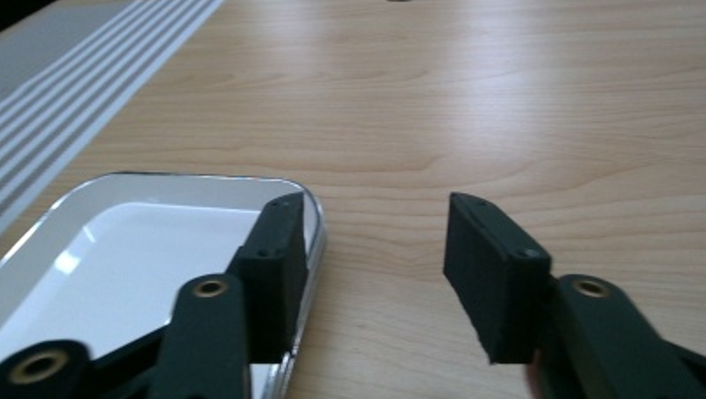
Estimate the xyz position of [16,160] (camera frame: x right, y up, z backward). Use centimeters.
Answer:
(-26.3, 3.0, -29.1)

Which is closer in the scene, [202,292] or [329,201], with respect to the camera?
[202,292]

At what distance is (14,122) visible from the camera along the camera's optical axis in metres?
0.33

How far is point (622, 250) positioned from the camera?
0.566 feet

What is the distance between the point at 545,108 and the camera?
9.68 inches

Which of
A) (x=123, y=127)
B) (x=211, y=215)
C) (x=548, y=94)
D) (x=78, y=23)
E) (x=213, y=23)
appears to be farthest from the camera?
(x=78, y=23)

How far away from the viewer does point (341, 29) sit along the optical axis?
1.203 feet

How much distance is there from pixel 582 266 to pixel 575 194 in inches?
1.72

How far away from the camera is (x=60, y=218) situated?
0.654 ft

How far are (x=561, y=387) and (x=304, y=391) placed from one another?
0.362 ft

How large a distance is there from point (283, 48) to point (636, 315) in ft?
1.16

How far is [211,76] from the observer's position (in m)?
0.34

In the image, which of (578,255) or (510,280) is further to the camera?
(578,255)

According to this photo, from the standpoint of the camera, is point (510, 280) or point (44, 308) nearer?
point (510, 280)

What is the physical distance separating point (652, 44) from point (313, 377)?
31.6 cm

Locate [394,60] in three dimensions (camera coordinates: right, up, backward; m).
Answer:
(0.033, 0.113, -0.312)

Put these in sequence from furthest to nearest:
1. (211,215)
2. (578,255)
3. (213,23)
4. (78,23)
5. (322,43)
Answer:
(78,23) → (213,23) → (322,43) → (211,215) → (578,255)

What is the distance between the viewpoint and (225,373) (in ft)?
0.17

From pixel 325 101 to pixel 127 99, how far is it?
18.6 centimetres

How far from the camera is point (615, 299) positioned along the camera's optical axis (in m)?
0.07

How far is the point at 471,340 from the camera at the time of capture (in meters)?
0.16

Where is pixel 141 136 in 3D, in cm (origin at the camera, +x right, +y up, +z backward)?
(-16.3, 4.9, -29.0)

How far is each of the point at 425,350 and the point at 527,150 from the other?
0.13 metres
